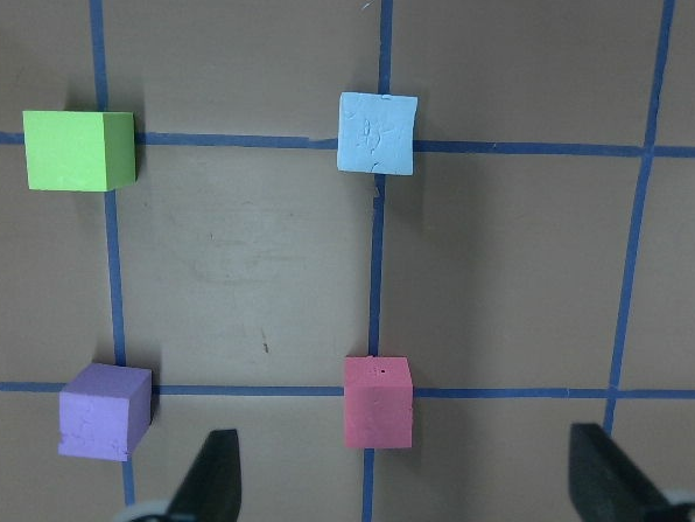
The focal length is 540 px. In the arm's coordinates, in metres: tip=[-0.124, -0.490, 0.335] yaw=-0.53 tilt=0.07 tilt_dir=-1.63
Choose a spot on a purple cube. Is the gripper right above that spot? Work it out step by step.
Purple cube: at (105, 404)
Going straight down, the gripper lands at: (363, 242)
Error right in the image ≈ -0.224 m
Error up in the image ≈ -0.123 m
Image right, in the arm's axes = (cos(yaw), sin(yaw)) = (cos(-0.53), sin(-0.53)) = (0.863, -0.506)
Image up, in the arm's axes = (-sin(yaw), cos(yaw)) = (0.506, 0.863)
Move = error right · image right + error up · image up = -0.224 · (0.863, -0.506) + (-0.123) · (0.506, 0.863) = (-0.256, 0.007) m
New position = tip + move = (-0.124, -0.490) + (-0.256, 0.007) = (-0.380, -0.483) m
Distance to move = √((-0.256)² + 0.007²) = 0.256 m
Lined up (within 0.02 m)? 0.256 ≥ 0.02, so no
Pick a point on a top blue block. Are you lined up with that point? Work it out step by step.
Top blue block: at (374, 131)
Going straight down, the gripper lands at: (363, 242)
Error right in the image ≈ 0.010 m
Error up in the image ≈ 0.098 m
Image right, in the arm's axes = (cos(yaw), sin(yaw)) = (cos(-0.53), sin(-0.53)) = (0.863, -0.506)
Image up, in the arm's axes = (-sin(yaw), cos(yaw)) = (0.506, 0.863)
Move = error right · image right + error up · image up = 0.010 · (0.863, -0.506) + 0.098 · (0.506, 0.863) = (0.058, 0.080) m
New position = tip + move = (-0.124, -0.490) + (0.058, 0.080) = (-0.066, -0.410) m
Distance to move = √(0.058² + 0.080²) = 0.099 m
Lined up (within 0.02 m)? 0.099 ≥ 0.02, so no
